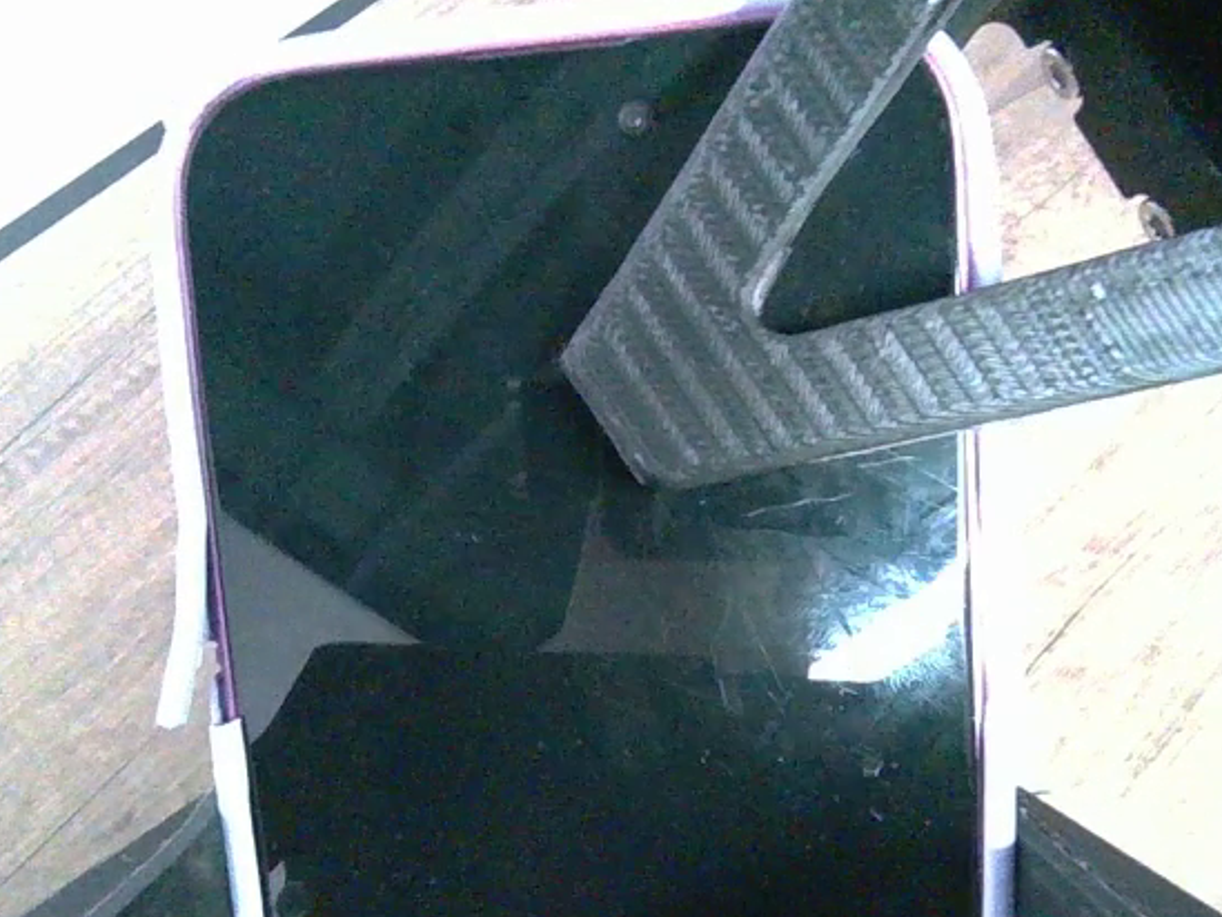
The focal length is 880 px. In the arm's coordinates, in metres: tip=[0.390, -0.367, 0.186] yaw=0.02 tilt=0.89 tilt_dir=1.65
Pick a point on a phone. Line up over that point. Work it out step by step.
Phone: pixel (615, 753)
Going straight down, the gripper lands at: (613, 844)
Gap right in the picture ≈ 0.001 m
Gap up in the picture ≈ 0.006 m
Picture right, in the arm's axes = (cos(yaw), sin(yaw)) = (cos(0.02), sin(0.02)) = (1.000, 0.020)
Picture up, in the arm's axes = (-sin(yaw), cos(yaw)) = (-0.020, 1.000)
Move = gap right × picture right + gap up × picture up = 0.001 × (1.000, 0.020) + 0.006 × (-0.020, 1.000) = (0.001, 0.006) m
Goal = tip + move = (0.390, -0.367) + (0.001, 0.006) = (0.391, -0.361) m
Distance to move = √(0.001² + 0.006²) = 0.006 m
Already lined up (within 0.02 m)? 0.006 < 0.02, so yes
